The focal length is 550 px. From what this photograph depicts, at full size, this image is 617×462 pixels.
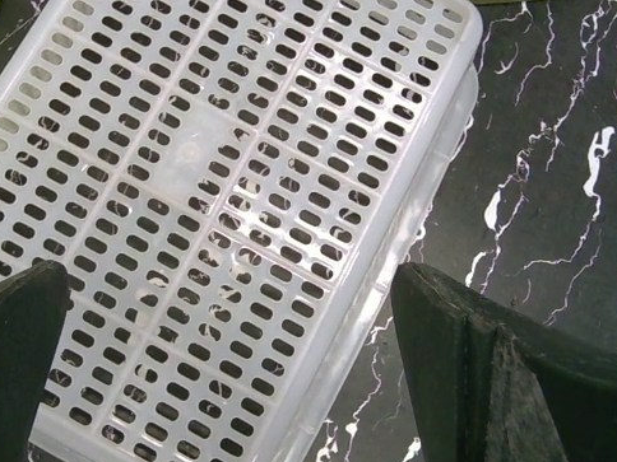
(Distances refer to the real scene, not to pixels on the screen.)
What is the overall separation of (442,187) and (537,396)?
0.990ft

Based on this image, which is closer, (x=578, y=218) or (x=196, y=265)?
(x=196, y=265)

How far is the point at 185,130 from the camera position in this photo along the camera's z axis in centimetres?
25.1

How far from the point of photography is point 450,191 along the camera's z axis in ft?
1.224

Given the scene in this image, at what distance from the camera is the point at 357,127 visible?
26.5cm

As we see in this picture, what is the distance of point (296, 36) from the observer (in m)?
0.269

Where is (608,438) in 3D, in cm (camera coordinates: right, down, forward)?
(3.4, 2.3, 6.6)

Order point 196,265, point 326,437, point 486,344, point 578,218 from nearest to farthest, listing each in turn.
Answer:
point 486,344 < point 196,265 < point 326,437 < point 578,218

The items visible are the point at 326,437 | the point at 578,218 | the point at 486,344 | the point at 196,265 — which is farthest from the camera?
the point at 578,218

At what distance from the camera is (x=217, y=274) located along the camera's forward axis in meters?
0.246

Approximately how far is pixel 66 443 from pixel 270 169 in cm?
14.8

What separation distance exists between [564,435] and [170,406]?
0.196 meters

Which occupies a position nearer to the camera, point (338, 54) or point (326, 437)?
point (338, 54)

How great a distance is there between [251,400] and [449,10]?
0.689 feet

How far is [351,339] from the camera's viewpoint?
1.140 feet

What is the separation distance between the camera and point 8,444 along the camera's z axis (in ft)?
0.355

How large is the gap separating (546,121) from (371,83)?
0.589 ft

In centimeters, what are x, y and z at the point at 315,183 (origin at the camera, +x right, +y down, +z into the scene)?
(0.3, -2.2, 25.7)

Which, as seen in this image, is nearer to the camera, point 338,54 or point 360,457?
point 338,54

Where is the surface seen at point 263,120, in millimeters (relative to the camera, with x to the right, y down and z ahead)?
(-22, -52, 256)

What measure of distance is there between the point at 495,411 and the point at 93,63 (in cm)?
23.6

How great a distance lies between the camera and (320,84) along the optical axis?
0.862 ft

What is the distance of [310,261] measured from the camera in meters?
0.252
